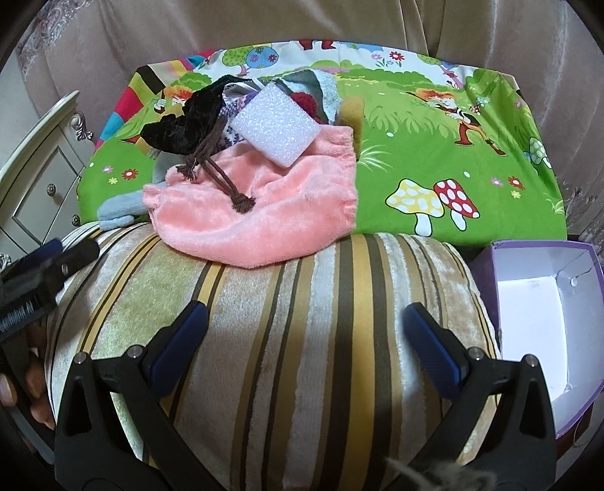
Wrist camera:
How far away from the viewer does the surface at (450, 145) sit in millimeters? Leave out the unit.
278
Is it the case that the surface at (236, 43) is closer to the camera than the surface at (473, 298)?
No.
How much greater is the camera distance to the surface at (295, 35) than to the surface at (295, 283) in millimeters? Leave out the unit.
370
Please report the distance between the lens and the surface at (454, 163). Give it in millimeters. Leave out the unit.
254
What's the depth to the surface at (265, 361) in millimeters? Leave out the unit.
87
